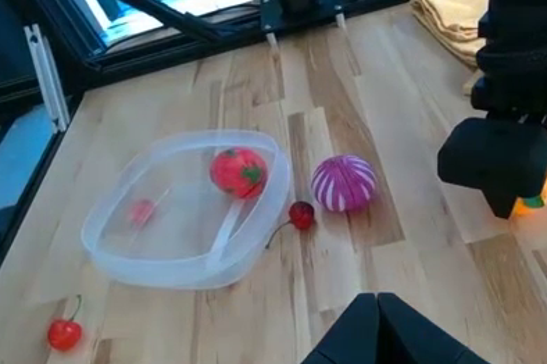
**Question:** Trimming the picture from its right side, which would disappear sooner: the small cherry @ (65, 329) or the red fruit @ (238, 170)?
(a) the red fruit
(b) the small cherry
**Answer:** a

**Question:** Trimming a strip off just one side edge, which side, right or left, would you crop to cut out the red fruit @ (238, 170) but keep the small cherry @ (65, 329)?
(a) right
(b) left
**Answer:** a

